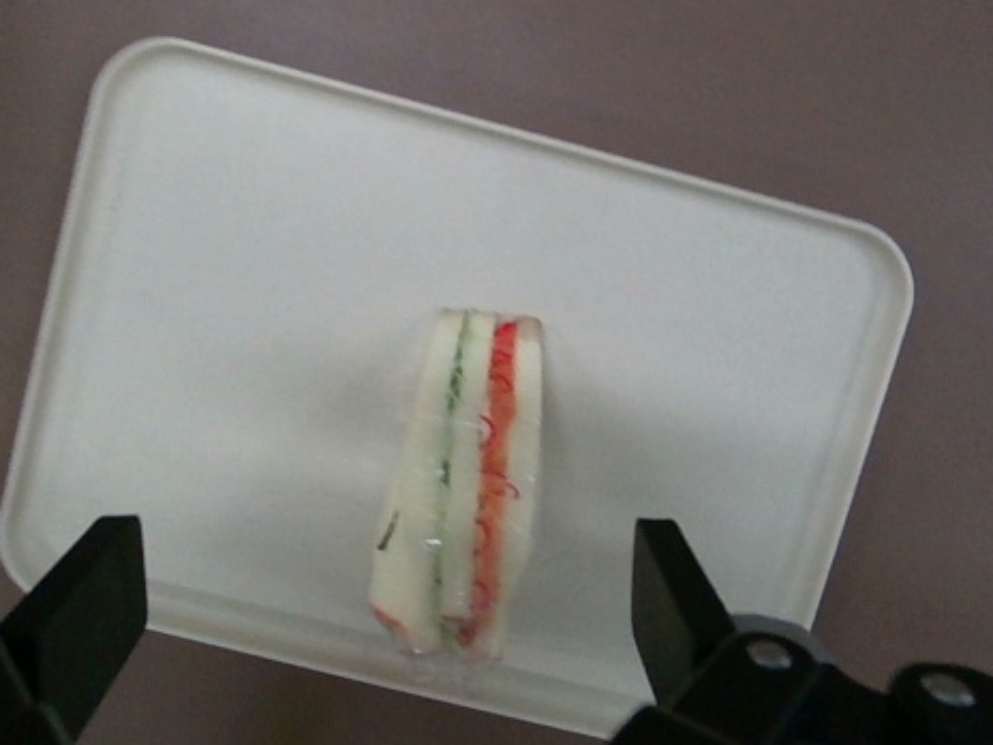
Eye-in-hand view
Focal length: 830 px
Laterally, the tray near (272, 225) lies away from the gripper tips by 3 inches left.
